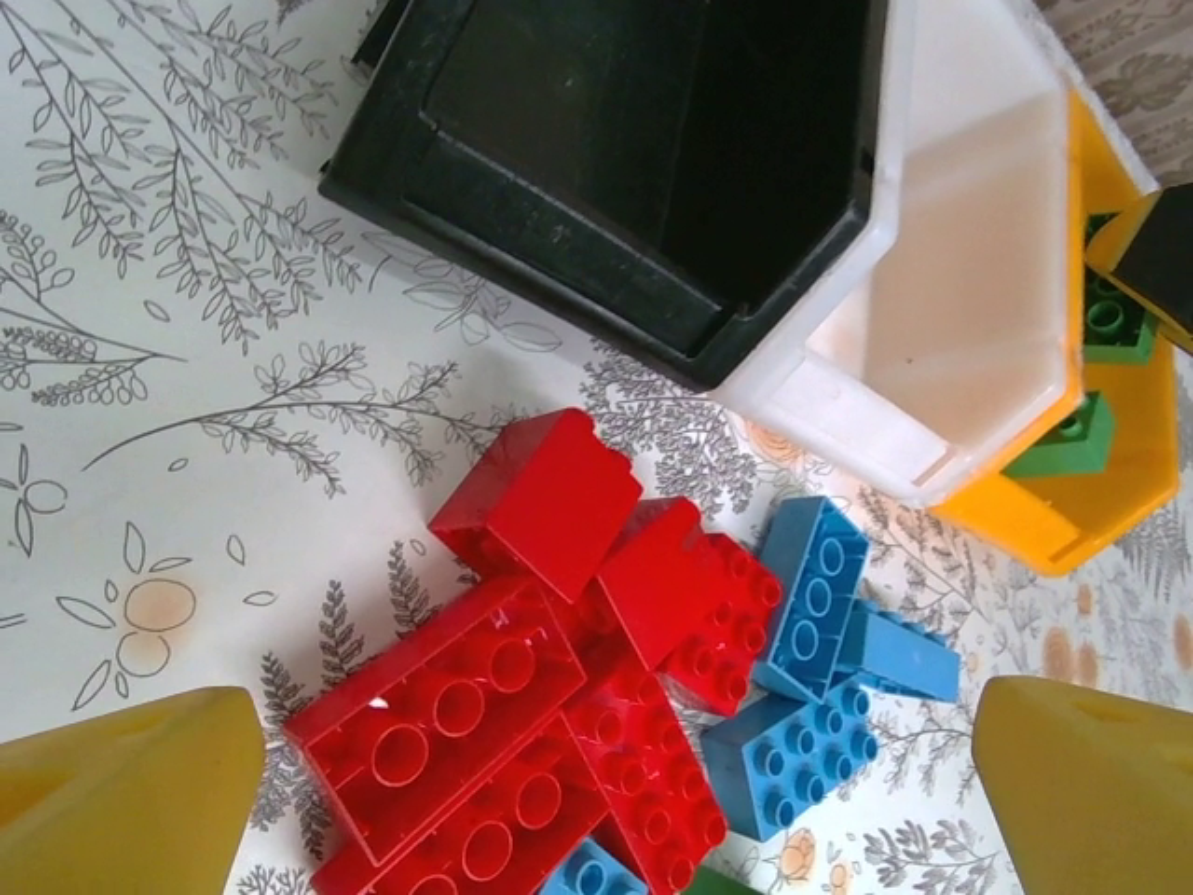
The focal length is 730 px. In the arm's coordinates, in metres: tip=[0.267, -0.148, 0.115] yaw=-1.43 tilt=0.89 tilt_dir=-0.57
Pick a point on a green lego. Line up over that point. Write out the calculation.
Green lego: at (1074, 448)
Spot straight below the gripper: (367, 660)
Gap right in the picture ≈ 0.273 m
Gap up in the picture ≈ 0.066 m
Picture right, in the arm's axes = (cos(yaw), sin(yaw)) = (cos(-1.43), sin(-1.43)) = (0.140, -0.990)
Picture up, in the arm's axes = (-sin(yaw), cos(yaw)) = (0.990, 0.140)
Move = gap right · picture right + gap up · picture up = 0.273 · (0.140, -0.990) + 0.066 · (0.990, 0.140) = (0.104, -0.261) m
New position = tip + move = (0.267, -0.148) + (0.104, -0.261) = (0.371, -0.409) m
Length of the move = √(0.104² + (-0.261)²) = 0.281 m
Lined up already (within 0.02 m)? 0.281 ≥ 0.02, so no
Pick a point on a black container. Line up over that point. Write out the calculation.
Black container: at (653, 166)
Spot straight below the gripper: (367, 660)
Gap right in the picture ≈ 0.096 m
Gap up in the picture ≈ 0.158 m
Picture right, in the arm's axes = (cos(yaw), sin(yaw)) = (cos(-1.43), sin(-1.43)) = (0.140, -0.990)
Picture up, in the arm's axes = (-sin(yaw), cos(yaw)) = (0.990, 0.140)
Move = gap right · picture right + gap up · picture up = 0.096 · (0.140, -0.990) + 0.158 · (0.990, 0.140) = (0.170, -0.073) m
New position = tip + move = (0.267, -0.148) + (0.170, -0.073) = (0.437, -0.221) m
Length of the move = √(0.170² + (-0.073)²) = 0.185 m
Lined up already (within 0.02 m)? 0.185 ≥ 0.02, so no
